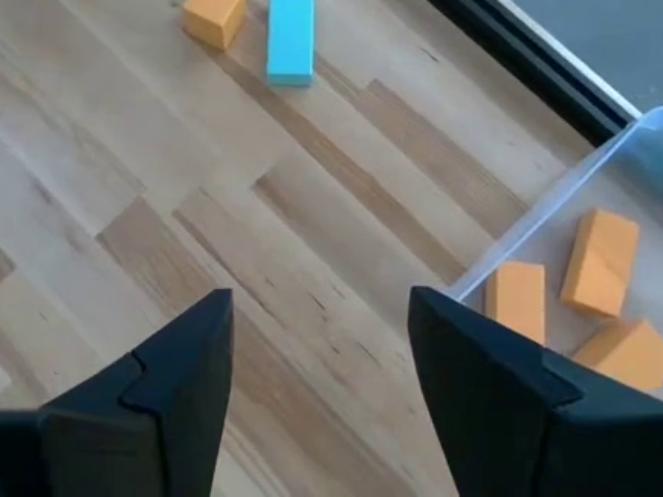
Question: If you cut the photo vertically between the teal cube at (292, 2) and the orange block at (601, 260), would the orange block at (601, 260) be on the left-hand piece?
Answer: no

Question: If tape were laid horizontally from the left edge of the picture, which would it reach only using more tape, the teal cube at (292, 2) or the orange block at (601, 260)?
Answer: the orange block

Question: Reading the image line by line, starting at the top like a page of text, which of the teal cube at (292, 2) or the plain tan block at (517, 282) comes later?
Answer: the plain tan block

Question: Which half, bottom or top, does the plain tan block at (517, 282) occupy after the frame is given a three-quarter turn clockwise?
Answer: top

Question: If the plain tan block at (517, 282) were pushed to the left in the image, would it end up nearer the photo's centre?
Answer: yes

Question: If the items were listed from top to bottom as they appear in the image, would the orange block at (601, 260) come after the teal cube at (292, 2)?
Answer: yes

